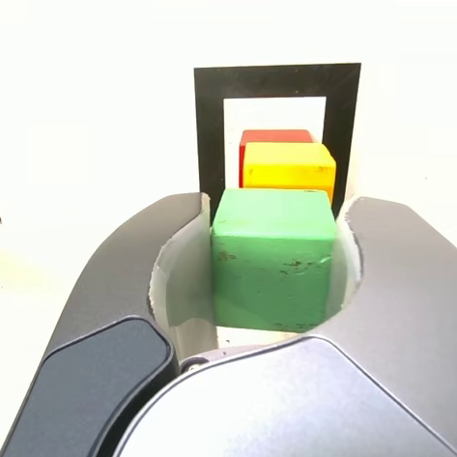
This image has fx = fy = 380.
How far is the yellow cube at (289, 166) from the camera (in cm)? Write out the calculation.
Physical size ≈ 4.2 cm
Edge pixels: (243, 157), (334, 176)
Size in pixels = √((334 - 243)² + (176 - 157)²) = 93 px
Distance = focal length · physical size / size in pixels = 380 · 4.2 / 93 = 17.2 cm
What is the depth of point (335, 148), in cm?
23.9
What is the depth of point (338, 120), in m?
0.231
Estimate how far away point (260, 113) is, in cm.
23.5
